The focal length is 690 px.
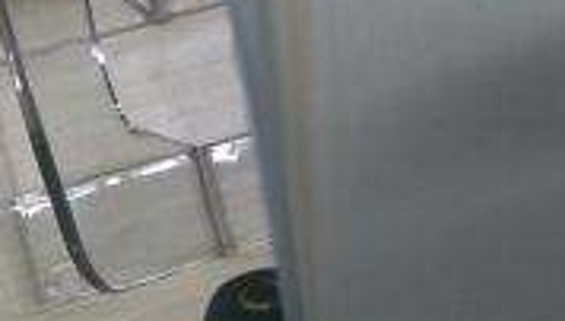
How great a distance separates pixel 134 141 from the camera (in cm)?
30.1

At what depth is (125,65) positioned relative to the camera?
302 mm

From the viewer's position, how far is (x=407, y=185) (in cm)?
5.8

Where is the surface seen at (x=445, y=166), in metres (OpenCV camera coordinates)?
(0.014, 0.001, 0.057)

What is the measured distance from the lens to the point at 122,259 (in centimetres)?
30.1

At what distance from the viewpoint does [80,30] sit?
0.306 metres

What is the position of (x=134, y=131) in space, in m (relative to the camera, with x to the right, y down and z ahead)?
(-0.058, -0.012, 0.301)

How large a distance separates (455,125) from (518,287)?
0.050 ft

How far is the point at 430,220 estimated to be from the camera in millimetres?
58

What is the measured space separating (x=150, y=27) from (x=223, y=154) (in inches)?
2.38

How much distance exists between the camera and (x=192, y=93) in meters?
0.298

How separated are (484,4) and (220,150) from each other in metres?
0.243

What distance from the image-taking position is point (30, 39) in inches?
12.27

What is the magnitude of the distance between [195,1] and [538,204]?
0.258 metres

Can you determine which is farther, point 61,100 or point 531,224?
point 61,100

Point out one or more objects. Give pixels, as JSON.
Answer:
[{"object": "clear stand", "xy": [84, 150]}]

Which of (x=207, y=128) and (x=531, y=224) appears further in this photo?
(x=207, y=128)
